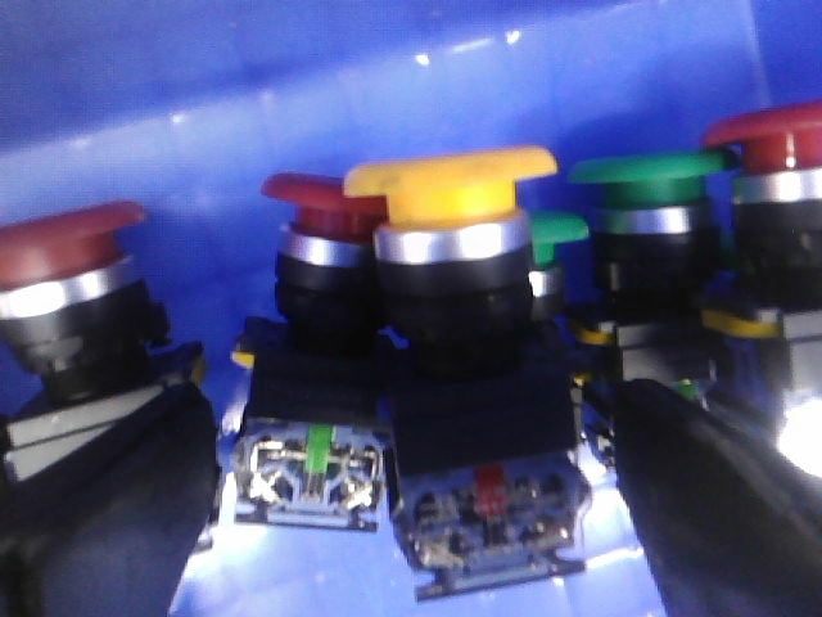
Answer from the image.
1. In a mirrored copy of the camera image, which side of the yellow button @ (460, 189) would the red button @ (55, 247) appear on: left or right?
Right
2. Suppose the photo fades out column by column, beginning on the left. Is the red button @ (55, 247) gone before the middle of the picture?
Yes
